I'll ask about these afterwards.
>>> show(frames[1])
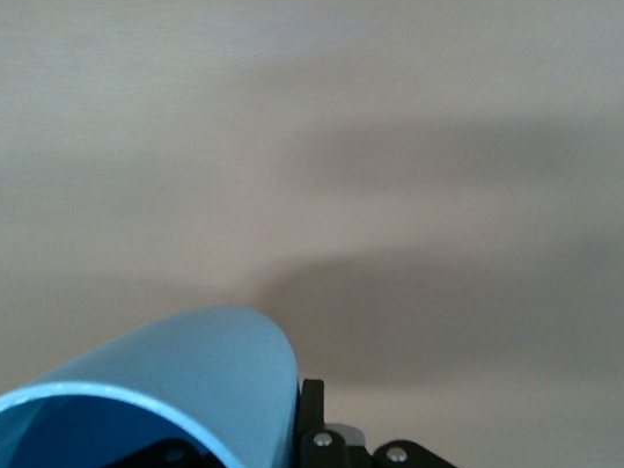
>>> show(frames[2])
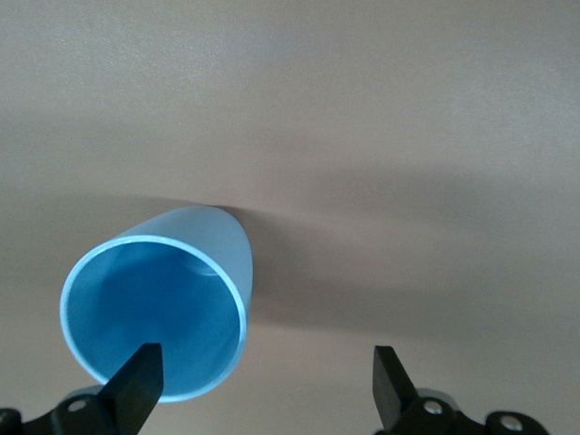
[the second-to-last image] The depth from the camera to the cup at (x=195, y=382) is 105 mm.
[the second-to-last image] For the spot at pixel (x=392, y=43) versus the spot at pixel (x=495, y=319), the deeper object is the spot at pixel (x=495, y=319).
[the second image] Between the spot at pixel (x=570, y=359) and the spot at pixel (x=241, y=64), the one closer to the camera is the spot at pixel (x=241, y=64).
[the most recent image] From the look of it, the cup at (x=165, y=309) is 214 mm from the camera.
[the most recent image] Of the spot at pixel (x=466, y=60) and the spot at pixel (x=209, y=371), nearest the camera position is the spot at pixel (x=209, y=371).
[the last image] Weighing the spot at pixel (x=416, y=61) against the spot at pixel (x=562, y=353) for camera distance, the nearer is the spot at pixel (x=416, y=61).
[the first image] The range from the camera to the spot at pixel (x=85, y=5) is 200 mm.
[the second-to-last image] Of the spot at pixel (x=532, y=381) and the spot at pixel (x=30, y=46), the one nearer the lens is the spot at pixel (x=30, y=46).
